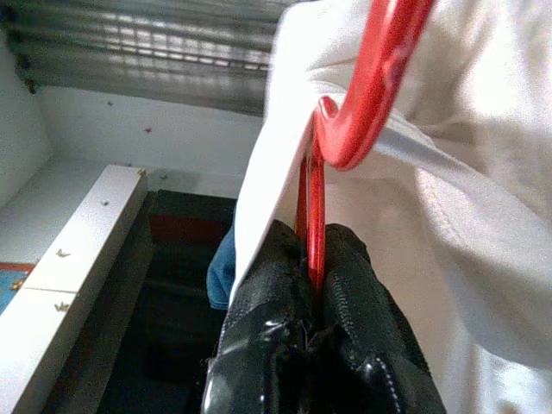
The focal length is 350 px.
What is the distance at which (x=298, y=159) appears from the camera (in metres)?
0.076

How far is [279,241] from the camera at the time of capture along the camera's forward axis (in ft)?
0.244

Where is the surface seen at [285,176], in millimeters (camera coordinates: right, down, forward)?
(2, -6, 78)

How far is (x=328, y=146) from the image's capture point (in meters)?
0.061

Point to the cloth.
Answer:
[466,198]

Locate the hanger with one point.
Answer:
[362, 103]

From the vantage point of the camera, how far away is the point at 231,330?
6.0 cm

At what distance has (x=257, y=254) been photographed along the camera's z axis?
0.073 metres

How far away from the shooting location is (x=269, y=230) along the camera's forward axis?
0.255 ft

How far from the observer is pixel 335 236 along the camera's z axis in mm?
78

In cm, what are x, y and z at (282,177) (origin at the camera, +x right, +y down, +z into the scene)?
(0.2, -0.6, 7.8)

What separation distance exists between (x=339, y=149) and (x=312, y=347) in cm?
3.4

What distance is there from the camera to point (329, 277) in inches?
2.68
